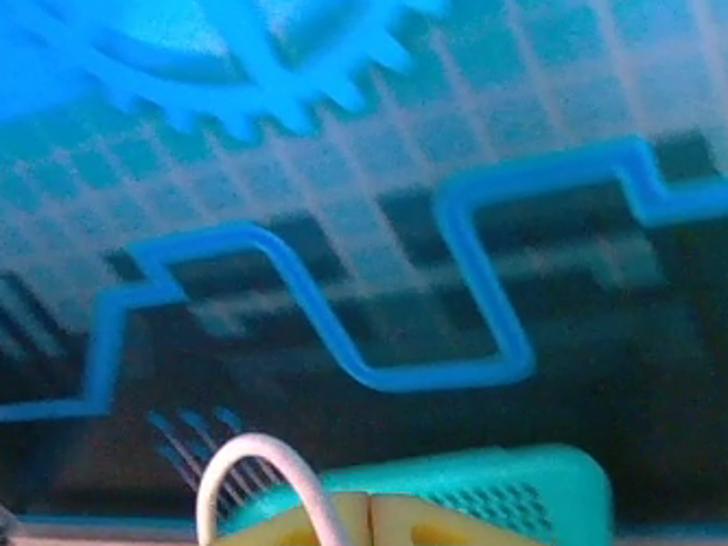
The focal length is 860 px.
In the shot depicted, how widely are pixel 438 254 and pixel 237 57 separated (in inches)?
6.10

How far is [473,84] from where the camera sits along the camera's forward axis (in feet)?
1.321

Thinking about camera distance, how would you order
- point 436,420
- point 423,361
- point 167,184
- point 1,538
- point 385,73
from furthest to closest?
1. point 1,538
2. point 436,420
3. point 423,361
4. point 167,184
5. point 385,73

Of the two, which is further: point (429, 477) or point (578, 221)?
point (429, 477)

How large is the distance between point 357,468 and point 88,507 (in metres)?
0.351

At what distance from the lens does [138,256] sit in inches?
22.38

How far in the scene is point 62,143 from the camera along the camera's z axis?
0.517 meters

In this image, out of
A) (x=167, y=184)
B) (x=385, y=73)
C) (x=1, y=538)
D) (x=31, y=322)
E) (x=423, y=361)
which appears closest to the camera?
(x=385, y=73)

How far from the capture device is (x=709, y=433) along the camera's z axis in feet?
1.693

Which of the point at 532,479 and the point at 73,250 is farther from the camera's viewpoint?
the point at 73,250

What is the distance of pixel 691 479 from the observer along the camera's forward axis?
54.9 cm

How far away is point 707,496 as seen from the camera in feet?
1.823

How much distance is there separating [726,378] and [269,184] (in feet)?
0.915

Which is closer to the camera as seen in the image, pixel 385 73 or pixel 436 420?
pixel 385 73

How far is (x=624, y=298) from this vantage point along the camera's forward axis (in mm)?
464

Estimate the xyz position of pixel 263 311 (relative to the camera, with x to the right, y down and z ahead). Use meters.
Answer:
(-0.066, 0.024, 0.566)

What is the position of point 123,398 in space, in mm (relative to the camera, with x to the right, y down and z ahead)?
(-194, 101, 698)

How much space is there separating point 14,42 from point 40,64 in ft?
0.059

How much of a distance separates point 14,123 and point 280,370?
239mm

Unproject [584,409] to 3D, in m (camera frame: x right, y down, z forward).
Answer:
(0.136, 0.084, 0.535)

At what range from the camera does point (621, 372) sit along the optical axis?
1.650 ft

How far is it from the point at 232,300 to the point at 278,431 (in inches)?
5.42

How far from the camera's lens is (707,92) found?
0.369 meters
